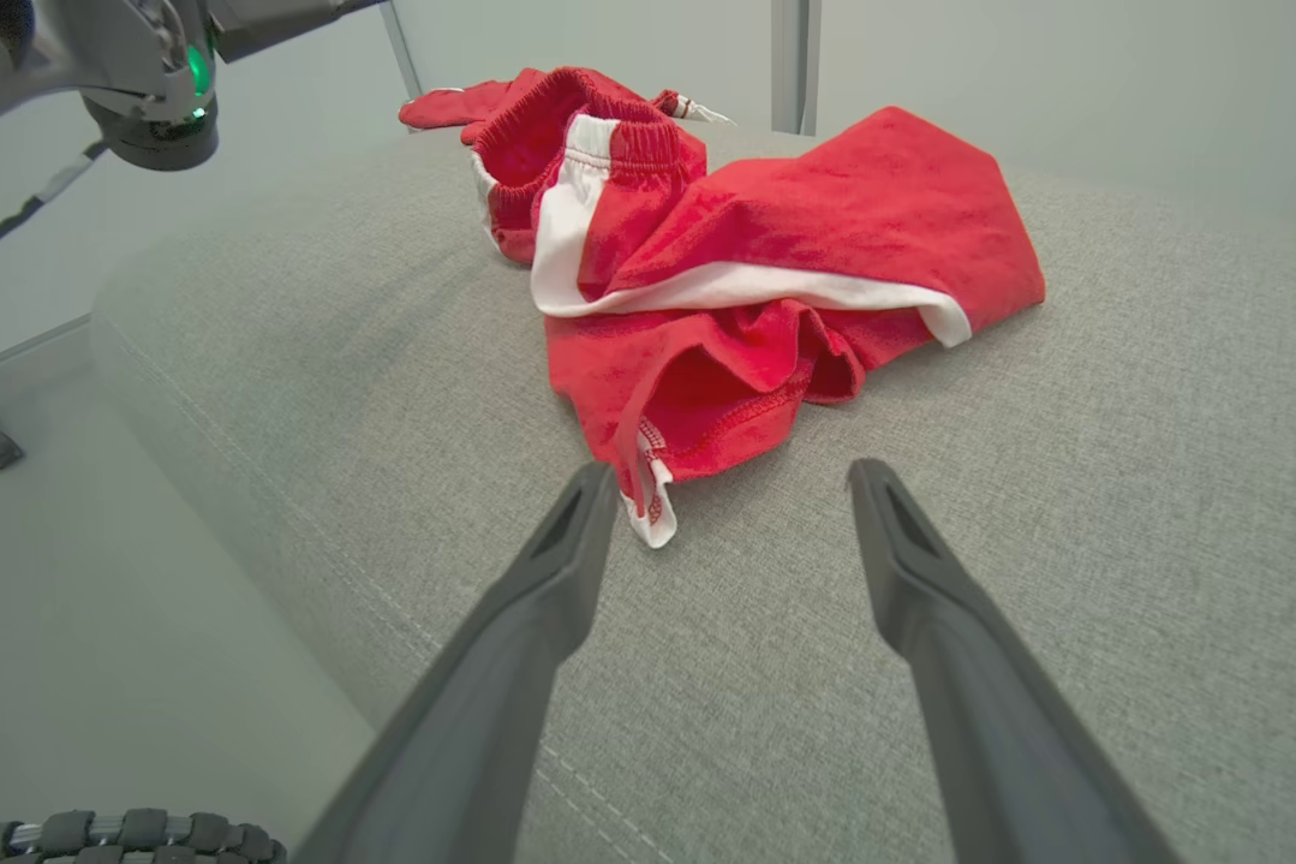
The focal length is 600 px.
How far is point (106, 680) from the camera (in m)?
0.531
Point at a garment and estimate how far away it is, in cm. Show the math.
Pixel: (736, 284)
Endpoints: (547, 345), (909, 114)
Size in pixels = sqrt((909 - 547)^2 + (345 - 114)^2) = 429 px
Physical size: about 15.9 cm
Depth = focal length * physical size / size in pixels = 600 * 15.9 / 429 = 22.2 cm
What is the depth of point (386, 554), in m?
0.219
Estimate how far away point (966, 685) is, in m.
0.066
